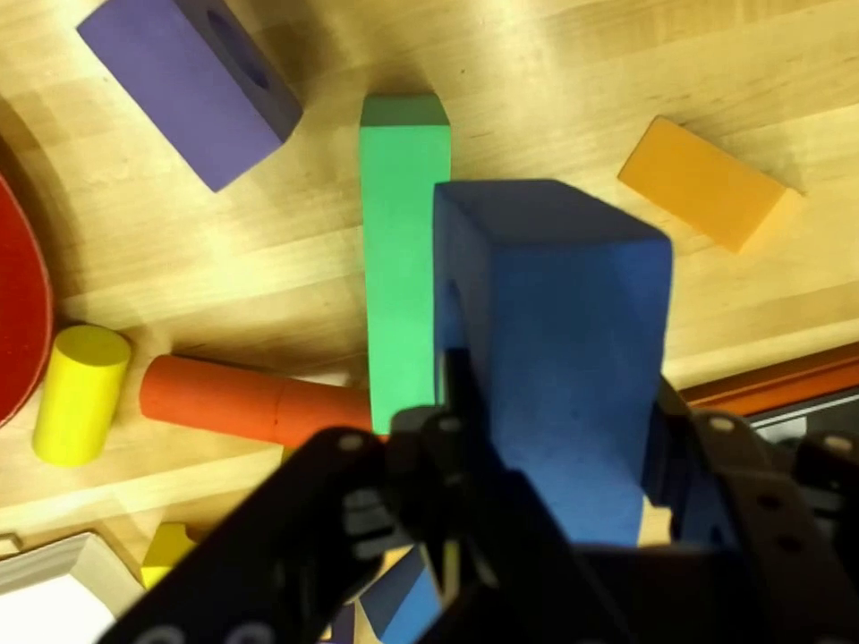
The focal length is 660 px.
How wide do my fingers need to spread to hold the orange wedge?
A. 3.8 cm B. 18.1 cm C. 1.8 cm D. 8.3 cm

A. 3.8 cm

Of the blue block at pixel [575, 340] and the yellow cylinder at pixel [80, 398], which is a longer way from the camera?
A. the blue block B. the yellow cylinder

B. the yellow cylinder

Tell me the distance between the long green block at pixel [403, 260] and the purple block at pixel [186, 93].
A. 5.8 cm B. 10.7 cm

B. 10.7 cm

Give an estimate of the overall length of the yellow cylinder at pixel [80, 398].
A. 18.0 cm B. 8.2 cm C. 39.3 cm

B. 8.2 cm

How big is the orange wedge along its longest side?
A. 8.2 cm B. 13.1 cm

A. 8.2 cm

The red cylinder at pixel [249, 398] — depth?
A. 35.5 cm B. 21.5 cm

A. 35.5 cm

